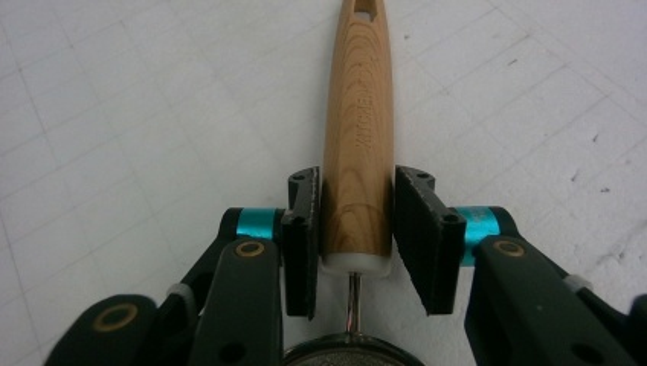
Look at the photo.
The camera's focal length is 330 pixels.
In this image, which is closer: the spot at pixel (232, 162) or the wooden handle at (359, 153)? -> The wooden handle at (359, 153).
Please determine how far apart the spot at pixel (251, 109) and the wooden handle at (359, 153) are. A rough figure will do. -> Approx. 0.07 meters.
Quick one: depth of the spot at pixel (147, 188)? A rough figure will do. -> Approx. 0.13 meters.
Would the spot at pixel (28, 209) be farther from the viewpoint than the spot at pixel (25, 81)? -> No.
